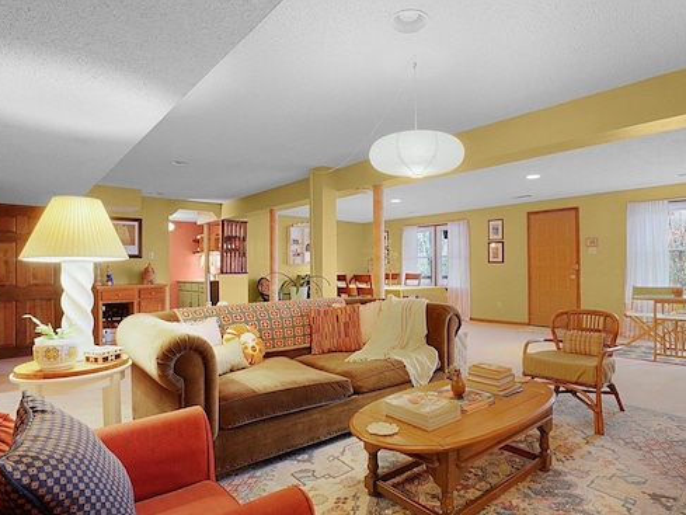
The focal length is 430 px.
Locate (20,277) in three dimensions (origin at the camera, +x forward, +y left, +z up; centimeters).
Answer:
(578, 401, -25)

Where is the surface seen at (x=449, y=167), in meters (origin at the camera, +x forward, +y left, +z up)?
(2.73, -0.70, 0.58)

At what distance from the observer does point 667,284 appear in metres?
6.02

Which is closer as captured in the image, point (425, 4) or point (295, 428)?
point (425, 4)

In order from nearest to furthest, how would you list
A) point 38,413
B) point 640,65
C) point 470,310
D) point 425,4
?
point 38,413 → point 425,4 → point 640,65 → point 470,310

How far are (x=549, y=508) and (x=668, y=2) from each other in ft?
7.95

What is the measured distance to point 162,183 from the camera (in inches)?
255

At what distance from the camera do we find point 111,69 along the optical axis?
1981mm

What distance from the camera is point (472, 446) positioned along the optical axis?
179 centimetres

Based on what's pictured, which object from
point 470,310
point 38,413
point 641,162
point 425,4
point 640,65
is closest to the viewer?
point 38,413

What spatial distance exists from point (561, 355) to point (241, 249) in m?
6.32

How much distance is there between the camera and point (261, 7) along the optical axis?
1.49 metres

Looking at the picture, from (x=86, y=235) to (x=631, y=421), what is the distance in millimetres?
3660

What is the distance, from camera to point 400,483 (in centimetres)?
215

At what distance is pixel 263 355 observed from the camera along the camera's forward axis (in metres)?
3.17

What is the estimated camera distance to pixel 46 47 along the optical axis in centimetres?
179

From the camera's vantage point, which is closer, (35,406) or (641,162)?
(35,406)

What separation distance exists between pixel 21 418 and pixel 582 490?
2.27m

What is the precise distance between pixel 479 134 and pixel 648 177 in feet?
11.3

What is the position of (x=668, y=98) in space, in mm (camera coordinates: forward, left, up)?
(2635, -2148, 1045)

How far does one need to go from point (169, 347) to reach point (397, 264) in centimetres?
837

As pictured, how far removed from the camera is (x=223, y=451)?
2303 mm
